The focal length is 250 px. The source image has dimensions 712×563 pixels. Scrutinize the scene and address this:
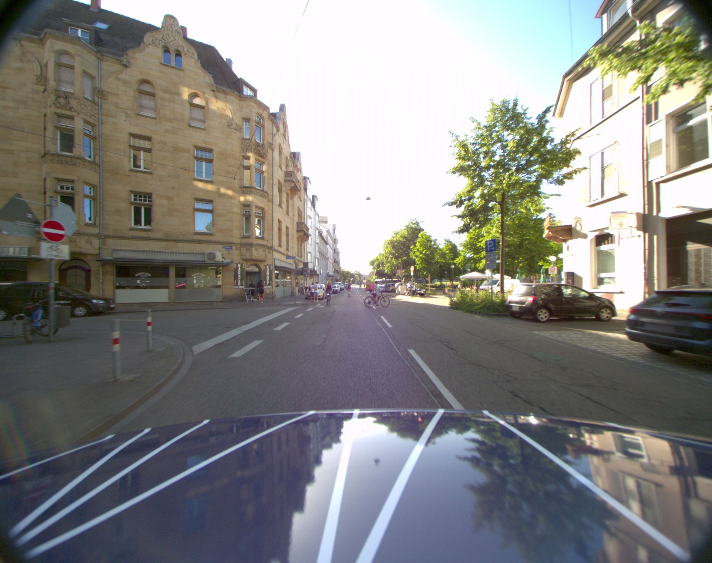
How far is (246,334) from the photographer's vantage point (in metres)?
8.44

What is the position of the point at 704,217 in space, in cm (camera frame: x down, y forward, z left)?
(-238, 893, -1239)

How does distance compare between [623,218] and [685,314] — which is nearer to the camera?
[685,314]

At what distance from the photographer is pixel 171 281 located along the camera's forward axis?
17472 millimetres

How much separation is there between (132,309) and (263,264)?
8973mm

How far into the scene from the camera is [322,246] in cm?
5623

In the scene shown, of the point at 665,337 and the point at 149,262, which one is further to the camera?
the point at 149,262

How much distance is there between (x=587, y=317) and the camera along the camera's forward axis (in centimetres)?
926

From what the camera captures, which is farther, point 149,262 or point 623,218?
point 149,262

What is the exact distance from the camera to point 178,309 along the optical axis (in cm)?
1629

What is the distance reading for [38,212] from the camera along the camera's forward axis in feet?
48.6

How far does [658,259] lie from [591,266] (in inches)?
115

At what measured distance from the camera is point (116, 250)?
16.2 metres

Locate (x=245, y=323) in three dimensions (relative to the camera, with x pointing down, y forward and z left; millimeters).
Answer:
(1663, 10745, 4790)

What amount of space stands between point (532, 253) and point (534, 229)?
11.8 feet

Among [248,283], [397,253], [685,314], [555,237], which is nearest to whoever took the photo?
[685,314]

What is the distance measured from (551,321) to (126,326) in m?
16.6

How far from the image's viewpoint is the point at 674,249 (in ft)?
32.7

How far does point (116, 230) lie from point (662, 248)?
28.8m

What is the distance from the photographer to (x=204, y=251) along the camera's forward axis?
60.0 ft

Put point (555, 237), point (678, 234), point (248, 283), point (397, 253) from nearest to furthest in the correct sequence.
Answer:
point (678, 234), point (555, 237), point (248, 283), point (397, 253)

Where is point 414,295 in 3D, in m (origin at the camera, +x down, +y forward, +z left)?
(1.27, 27.82, -6.30)

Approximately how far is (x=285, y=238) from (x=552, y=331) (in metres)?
23.4
